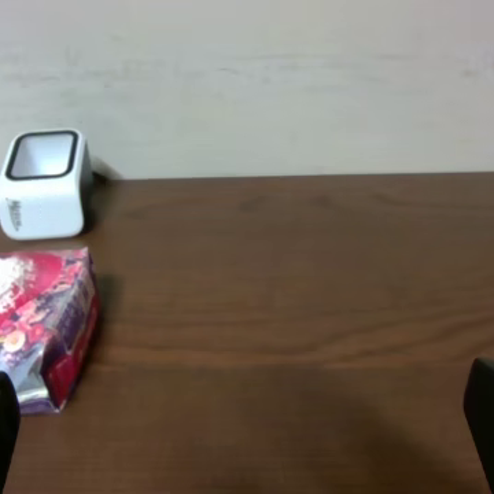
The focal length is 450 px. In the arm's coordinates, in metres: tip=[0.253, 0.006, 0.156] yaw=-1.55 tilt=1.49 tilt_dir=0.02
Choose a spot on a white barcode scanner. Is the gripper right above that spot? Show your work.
White barcode scanner: pixel (45, 179)
Going straight down, the gripper lands: below the picture
Gap right in the picture ~ -0.199 m
Gap up in the picture ~ 0.372 m
Picture right, in the arm's axes = (cos(yaw), sin(yaw)) = (cos(-1.55), sin(-1.55)) = (0.021, -1.000)
Picture up, in the arm's axes = (-sin(yaw), cos(yaw)) = (1.000, 0.021)
Move = gap right * picture right + gap up * picture up = -0.199 * (0.021, -1.000) + 0.372 * (1.000, 0.021) = (0.368, 0.207) m
Goal = tip + move = (0.253, 0.006) + (0.368, 0.207) = (0.621, 0.213) m
Length of the move = sqrt(0.368**2 + 0.207**2) = 0.422 m
Lined up (within 0.02 m)? 0.422 >= 0.02, so no
